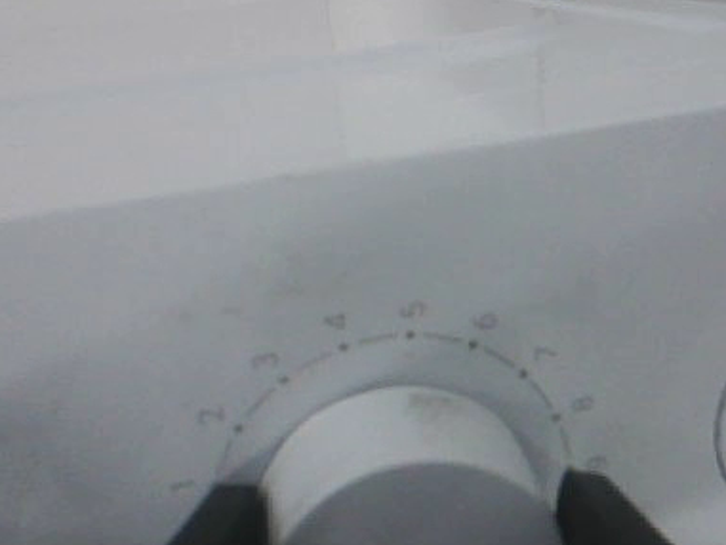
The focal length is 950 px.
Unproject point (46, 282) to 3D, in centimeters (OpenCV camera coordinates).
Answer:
(-3.5, 0.1, 10.7)

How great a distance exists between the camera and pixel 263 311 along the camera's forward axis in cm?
11.0

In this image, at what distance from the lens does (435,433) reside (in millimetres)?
106

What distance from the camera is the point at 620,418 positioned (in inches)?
4.89

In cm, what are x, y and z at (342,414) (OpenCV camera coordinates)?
(-0.2, 1.7, 11.1)

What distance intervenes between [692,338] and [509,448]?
3.2 cm

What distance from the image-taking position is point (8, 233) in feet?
0.346

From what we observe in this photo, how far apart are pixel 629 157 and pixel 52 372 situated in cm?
7.2

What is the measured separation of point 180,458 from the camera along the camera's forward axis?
0.375 ft

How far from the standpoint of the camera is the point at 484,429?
0.109m

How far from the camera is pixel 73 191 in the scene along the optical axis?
4.40 inches

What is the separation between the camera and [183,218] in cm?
10.6

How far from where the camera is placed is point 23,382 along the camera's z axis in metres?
0.110

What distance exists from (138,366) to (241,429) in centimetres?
1.4

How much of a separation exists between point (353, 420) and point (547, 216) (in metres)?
0.034

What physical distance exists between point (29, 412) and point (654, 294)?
0.077 m

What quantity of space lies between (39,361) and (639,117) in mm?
76

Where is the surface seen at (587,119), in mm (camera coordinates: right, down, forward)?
(27, -18, 115)
